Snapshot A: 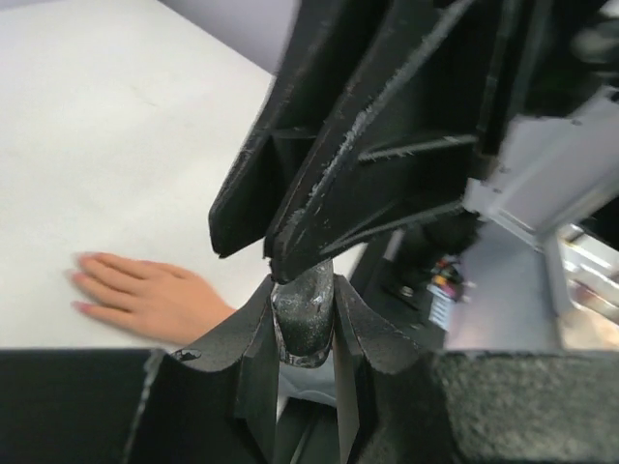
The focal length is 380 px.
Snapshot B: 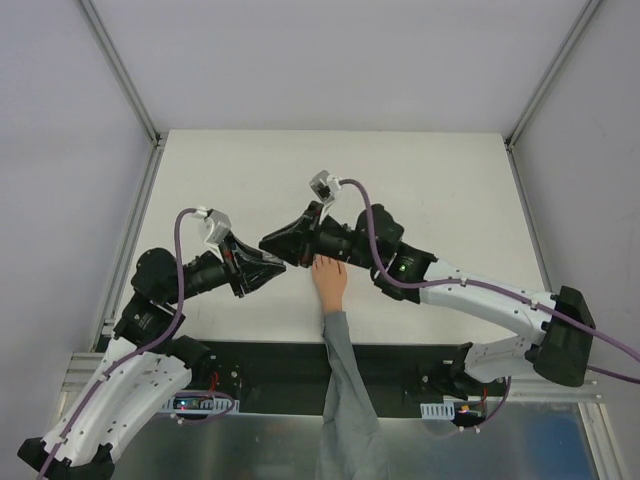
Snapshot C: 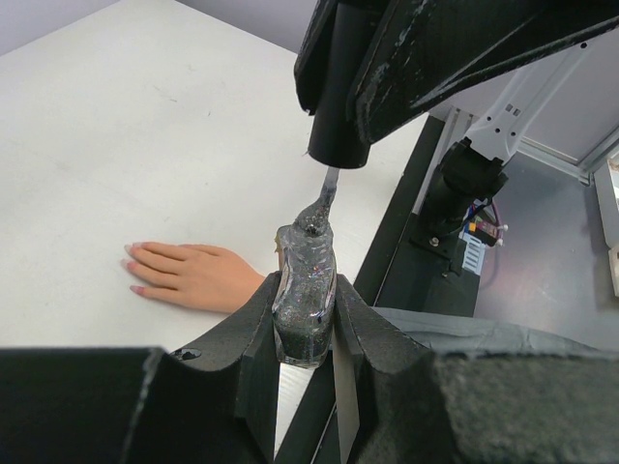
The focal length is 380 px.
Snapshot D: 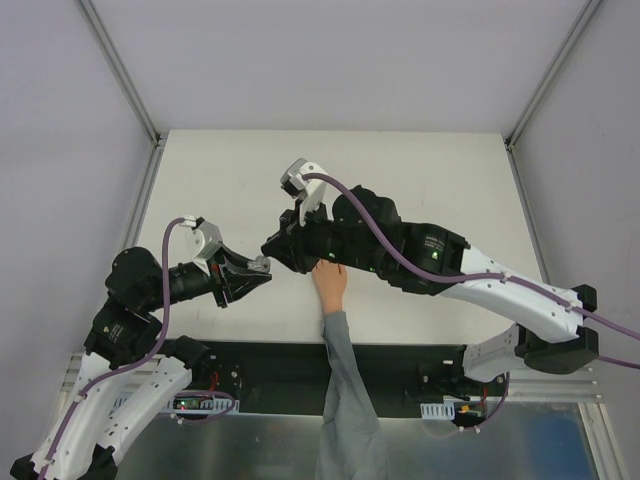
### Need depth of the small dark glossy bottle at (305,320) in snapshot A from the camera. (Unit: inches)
4.3 inches

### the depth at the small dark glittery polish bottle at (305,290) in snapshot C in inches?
4.5 inches

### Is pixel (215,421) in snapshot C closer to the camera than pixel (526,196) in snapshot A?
yes

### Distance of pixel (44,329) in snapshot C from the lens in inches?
16.1 inches

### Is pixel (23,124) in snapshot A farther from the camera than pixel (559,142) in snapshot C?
no

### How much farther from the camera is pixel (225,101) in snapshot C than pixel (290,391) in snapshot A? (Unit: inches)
11.9 inches

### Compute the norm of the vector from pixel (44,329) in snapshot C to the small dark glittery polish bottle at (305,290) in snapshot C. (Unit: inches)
16.6 inches

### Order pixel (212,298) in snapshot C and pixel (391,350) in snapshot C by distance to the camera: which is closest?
pixel (391,350) in snapshot C

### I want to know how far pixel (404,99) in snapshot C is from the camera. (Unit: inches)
3.2 inches

